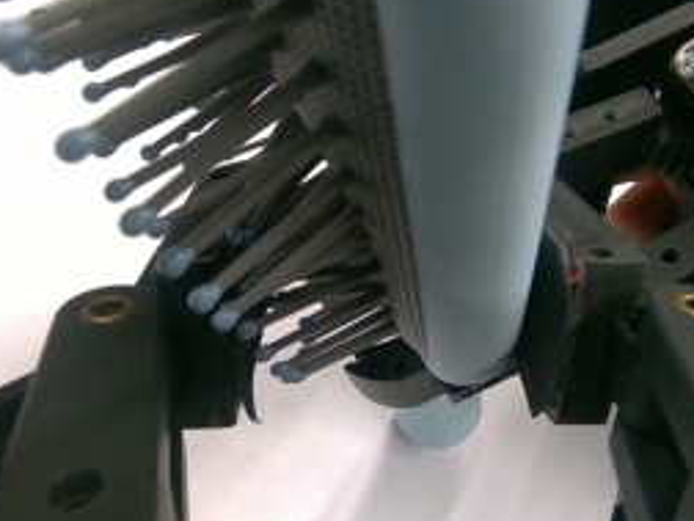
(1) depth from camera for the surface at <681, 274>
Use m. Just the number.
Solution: 0.117
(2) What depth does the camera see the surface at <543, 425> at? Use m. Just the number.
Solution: 0.251
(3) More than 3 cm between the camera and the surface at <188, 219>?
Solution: yes
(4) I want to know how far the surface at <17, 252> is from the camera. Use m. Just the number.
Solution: 0.207
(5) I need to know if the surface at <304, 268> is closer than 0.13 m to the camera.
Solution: yes
